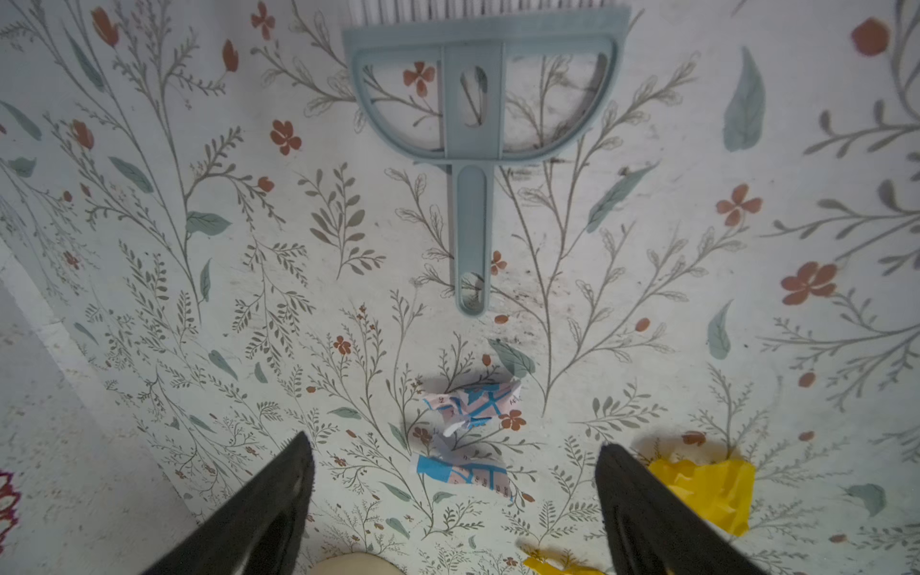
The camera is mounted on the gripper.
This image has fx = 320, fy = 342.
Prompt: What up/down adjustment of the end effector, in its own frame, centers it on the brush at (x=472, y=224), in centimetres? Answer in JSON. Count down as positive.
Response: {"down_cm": -3.8}

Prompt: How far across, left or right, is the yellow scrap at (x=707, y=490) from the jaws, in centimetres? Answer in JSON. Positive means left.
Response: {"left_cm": -13.8}

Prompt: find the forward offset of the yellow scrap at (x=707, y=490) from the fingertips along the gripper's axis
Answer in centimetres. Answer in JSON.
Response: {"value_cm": 4.5}

